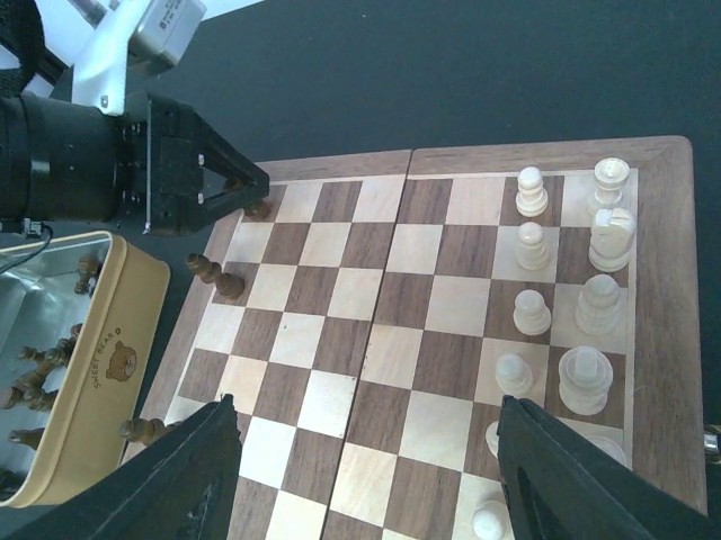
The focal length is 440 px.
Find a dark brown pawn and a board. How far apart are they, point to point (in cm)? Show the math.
Dark brown pawn: at (28, 438), depth ≈ 30.0 cm
Board: at (366, 332), depth ≈ 23.5 cm
Difference across the image ≈ 24.5 cm
Depth difference = 30.0 − 23.5 = 6.5 cm
Distance = √(difference across the image² + depth difference²) = √(24.5² + 6.5²) = 25.3 cm
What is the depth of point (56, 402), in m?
0.261
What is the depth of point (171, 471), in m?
0.064
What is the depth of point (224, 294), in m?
0.279
